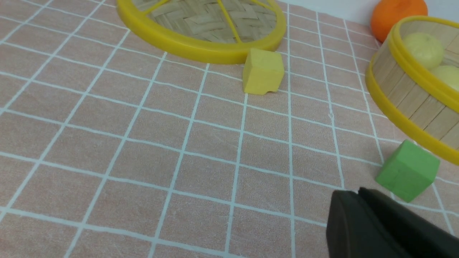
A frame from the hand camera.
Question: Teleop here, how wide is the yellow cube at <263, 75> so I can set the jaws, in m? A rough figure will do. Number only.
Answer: 0.04

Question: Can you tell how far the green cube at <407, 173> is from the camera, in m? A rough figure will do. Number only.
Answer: 0.28

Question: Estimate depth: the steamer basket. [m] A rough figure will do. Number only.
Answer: 0.36

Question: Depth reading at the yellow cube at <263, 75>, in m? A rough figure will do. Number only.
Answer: 0.33

